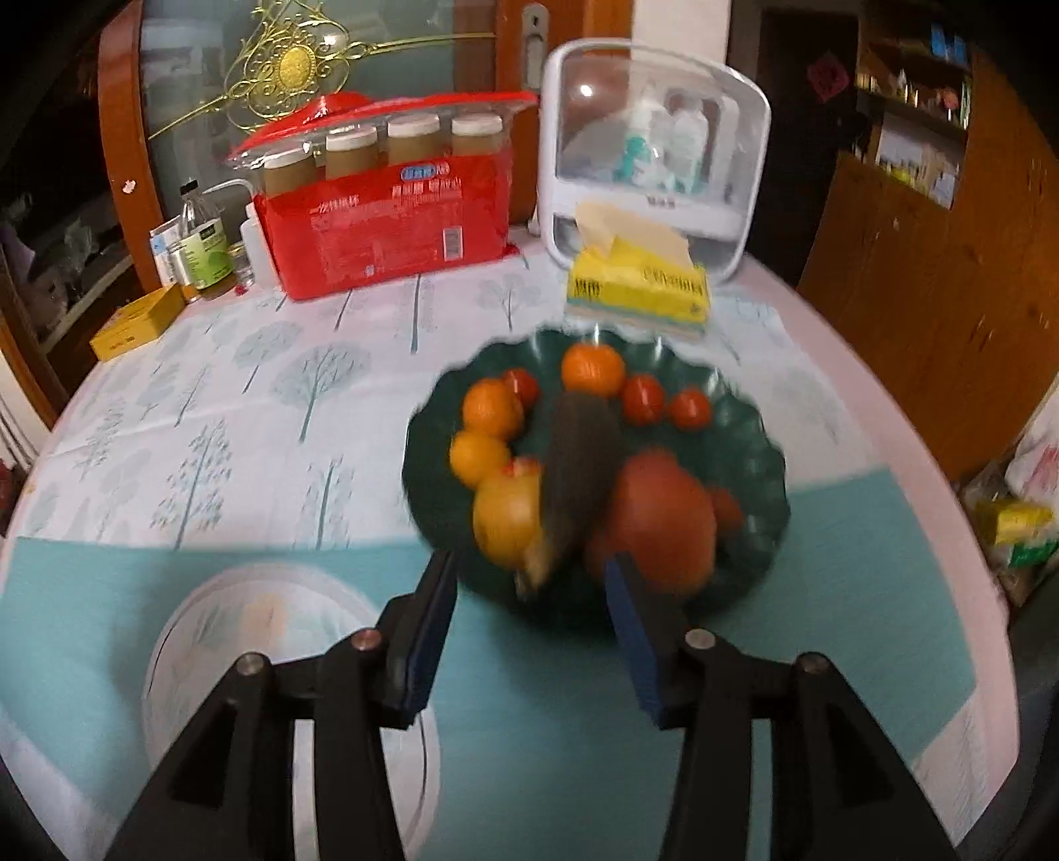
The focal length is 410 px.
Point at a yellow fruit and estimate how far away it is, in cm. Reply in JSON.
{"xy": [476, 455], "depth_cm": 22.5}
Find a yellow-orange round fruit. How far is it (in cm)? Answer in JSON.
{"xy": [490, 405], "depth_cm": 24.1}
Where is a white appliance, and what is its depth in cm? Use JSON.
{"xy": [571, 126], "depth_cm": 31.9}
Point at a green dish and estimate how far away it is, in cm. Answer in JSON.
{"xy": [733, 455], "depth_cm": 25.3}
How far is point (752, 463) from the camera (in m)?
0.242
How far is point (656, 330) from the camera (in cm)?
35.7
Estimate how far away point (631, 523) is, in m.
0.163
